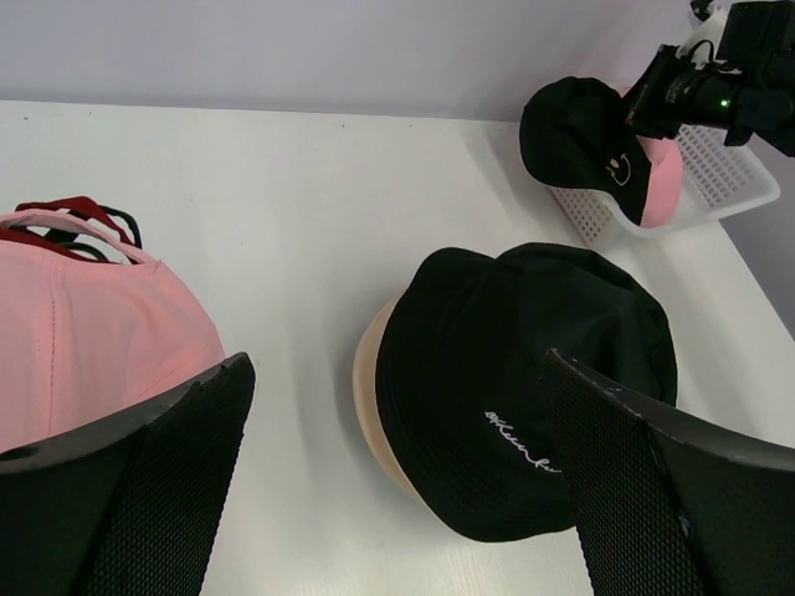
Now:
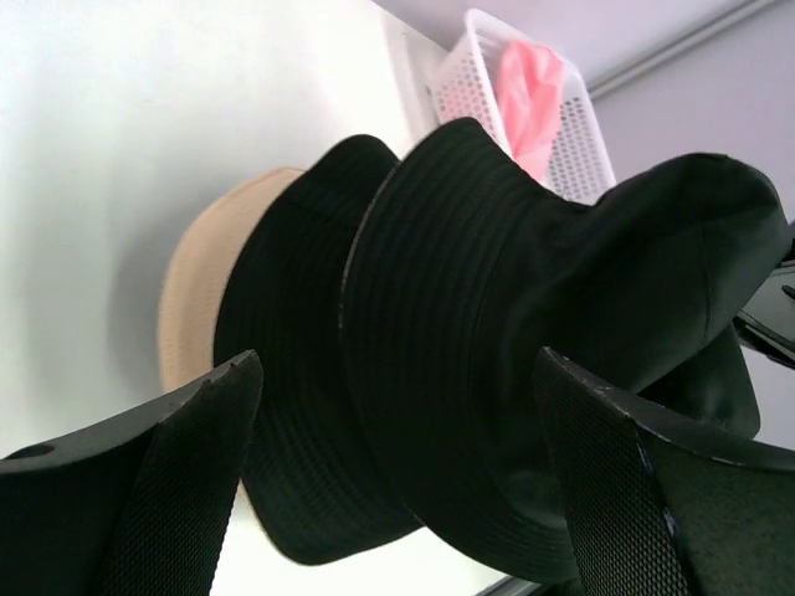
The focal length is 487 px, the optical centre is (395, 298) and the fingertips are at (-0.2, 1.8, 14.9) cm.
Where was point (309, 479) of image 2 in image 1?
[464, 486]
